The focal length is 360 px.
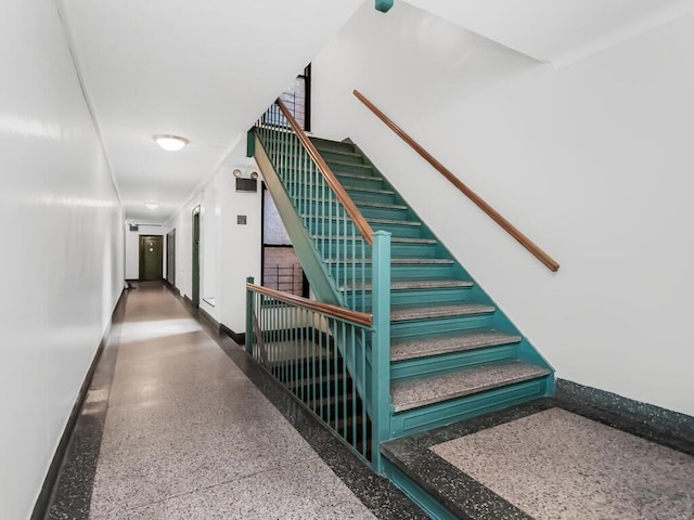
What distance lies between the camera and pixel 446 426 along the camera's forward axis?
6.84ft

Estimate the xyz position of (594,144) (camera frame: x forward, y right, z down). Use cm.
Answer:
(228, 158, -74)

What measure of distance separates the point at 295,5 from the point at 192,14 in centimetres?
60

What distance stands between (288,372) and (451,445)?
5.08ft

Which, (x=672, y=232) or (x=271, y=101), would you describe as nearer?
(x=672, y=232)

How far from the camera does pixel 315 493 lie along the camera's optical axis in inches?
65.5

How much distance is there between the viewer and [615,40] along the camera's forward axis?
216 centimetres

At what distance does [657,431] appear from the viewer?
6.54 ft

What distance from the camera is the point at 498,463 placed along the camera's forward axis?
171cm

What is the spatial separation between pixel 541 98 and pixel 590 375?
6.39 ft

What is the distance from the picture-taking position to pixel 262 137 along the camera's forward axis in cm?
391

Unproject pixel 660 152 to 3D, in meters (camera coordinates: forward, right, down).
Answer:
(1.99, 1.75, -0.60)

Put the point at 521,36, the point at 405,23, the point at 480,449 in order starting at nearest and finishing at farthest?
the point at 480,449, the point at 521,36, the point at 405,23

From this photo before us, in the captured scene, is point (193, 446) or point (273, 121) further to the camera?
point (273, 121)

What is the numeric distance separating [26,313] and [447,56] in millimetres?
3602

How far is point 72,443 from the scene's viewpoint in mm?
2086

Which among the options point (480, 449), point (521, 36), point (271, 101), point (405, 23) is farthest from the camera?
point (405, 23)

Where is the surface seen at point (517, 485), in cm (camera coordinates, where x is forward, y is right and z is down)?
(154, 74, 98)

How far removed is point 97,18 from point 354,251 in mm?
2016

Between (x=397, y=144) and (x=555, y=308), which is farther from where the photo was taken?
(x=397, y=144)

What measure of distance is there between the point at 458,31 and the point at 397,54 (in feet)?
3.14

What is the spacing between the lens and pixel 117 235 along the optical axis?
23.5 feet

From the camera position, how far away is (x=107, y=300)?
16.7 ft
